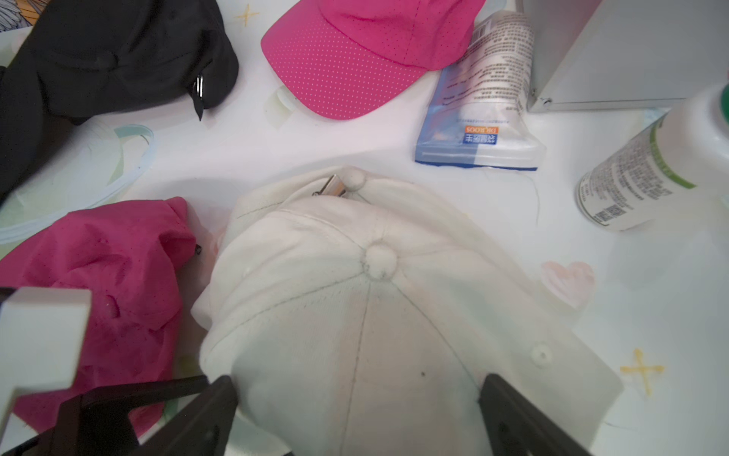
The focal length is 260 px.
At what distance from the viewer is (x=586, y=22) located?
0.532 ft

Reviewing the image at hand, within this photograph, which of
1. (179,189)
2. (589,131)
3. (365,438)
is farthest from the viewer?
(179,189)

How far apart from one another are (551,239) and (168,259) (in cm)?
28.6

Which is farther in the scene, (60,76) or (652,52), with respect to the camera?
(60,76)

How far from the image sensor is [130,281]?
0.545 feet

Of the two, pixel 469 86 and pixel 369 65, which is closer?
pixel 469 86

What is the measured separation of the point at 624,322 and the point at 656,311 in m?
0.02

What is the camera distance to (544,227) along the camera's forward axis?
199 mm

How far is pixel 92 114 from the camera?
251 mm

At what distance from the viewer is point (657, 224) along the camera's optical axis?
0.19 meters

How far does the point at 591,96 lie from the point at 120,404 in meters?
0.39

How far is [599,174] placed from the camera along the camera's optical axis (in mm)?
178

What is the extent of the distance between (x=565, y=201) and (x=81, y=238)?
36.6 cm

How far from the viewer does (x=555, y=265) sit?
192 mm

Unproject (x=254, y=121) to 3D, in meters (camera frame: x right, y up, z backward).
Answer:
(-0.107, 0.112, -0.263)

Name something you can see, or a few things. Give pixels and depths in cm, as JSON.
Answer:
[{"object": "bottle", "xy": [638, 170], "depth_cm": 14.7}, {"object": "white-and-blue tube", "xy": [479, 99], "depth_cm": 20.0}]

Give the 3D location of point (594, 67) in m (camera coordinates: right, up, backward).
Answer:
(0.175, 0.118, -0.188)

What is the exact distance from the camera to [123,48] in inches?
8.75
